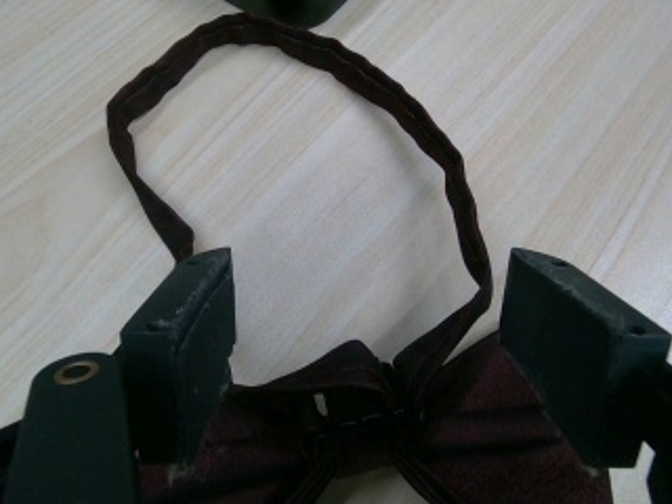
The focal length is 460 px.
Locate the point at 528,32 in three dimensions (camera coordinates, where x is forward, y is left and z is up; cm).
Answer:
(18.9, -8.0, 9.1)

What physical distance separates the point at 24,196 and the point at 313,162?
0.359ft

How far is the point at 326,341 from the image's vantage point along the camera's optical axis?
144 millimetres

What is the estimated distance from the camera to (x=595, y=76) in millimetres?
179

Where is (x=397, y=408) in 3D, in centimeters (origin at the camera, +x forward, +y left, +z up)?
(11.5, -1.6, -4.0)

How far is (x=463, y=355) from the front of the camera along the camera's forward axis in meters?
0.137

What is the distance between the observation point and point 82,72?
0.190 meters

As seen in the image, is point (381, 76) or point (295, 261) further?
point (381, 76)

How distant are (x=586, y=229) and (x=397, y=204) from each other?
64mm

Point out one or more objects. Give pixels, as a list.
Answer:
- dark bow tie (379, 418)

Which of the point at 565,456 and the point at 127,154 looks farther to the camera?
the point at 127,154

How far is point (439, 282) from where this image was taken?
150mm

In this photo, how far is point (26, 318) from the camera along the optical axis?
0.493 feet

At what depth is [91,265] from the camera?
15.6cm

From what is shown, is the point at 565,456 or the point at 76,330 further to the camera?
the point at 76,330

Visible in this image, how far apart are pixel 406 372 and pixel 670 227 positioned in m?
0.106

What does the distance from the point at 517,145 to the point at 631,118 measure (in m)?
0.045

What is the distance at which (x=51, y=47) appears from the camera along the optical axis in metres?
0.196
